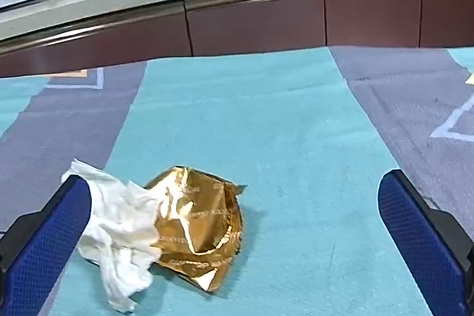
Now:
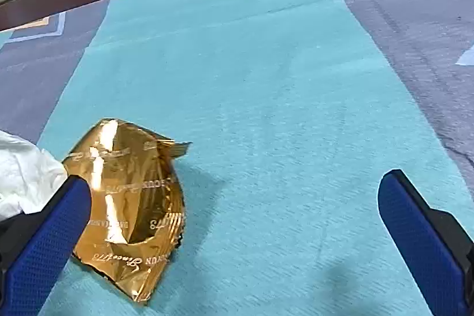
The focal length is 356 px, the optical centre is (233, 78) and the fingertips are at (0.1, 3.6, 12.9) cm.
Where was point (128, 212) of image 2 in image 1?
[196, 231]
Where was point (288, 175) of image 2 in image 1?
[308, 210]
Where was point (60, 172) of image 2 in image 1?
[154, 198]
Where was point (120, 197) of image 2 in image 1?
[190, 221]
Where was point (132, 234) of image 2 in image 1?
[199, 247]
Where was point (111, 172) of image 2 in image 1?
[183, 204]
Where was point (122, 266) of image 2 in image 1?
[192, 268]
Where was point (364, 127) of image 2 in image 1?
[361, 181]
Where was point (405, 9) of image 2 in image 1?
[395, 92]
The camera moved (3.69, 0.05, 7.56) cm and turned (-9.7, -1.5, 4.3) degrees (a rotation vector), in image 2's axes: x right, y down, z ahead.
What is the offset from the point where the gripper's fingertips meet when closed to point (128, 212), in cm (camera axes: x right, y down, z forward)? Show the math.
Match in image 1: (196, 231)
Lens distortion: too large to triangulate
Estimated depth ≈ 14.4 cm
Right of the camera ≈ -4.6 cm
Down from the camera ≈ 5.9 cm
From the fingertips = (right, down, depth) - fingertips = (-4.6, 5.9, 14.4) - (0.1, 3.6, 12.9) = (-4.7, 2.3, 1.5) cm
Between the fingers? no
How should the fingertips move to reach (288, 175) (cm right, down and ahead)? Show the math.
Match in image 1: (308, 210)
Lens distortion: too large to triangulate
Estimated depth ≈ 16.1 cm
Right of the camera ≈ 2.6 cm
Down from the camera ≈ 4.6 cm
From the fingertips = (right, down, depth) - fingertips = (2.6, 4.6, 16.1) - (0.1, 3.6, 12.9) = (2.5, 1.0, 3.2) cm
Between the fingers? no
